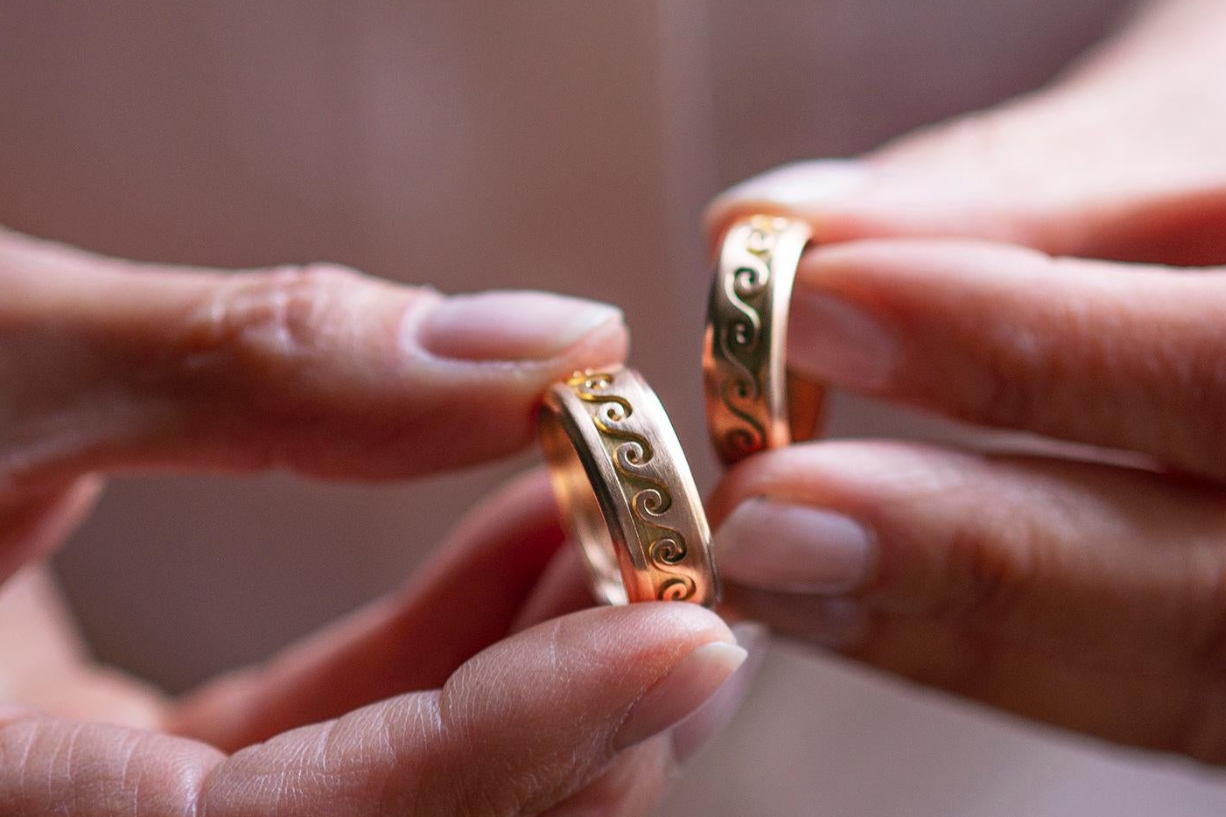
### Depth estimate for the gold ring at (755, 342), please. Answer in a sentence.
The gold ring at (755, 342) has a depth from the camera of 17.5 centimetres.

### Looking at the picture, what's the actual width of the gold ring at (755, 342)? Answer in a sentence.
The estimated width of the gold ring at (755, 342) is 0.7 centimetres.

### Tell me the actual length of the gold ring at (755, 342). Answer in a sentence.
Along its longest axis, the gold ring at (755, 342) measures 2.0 centimetres.

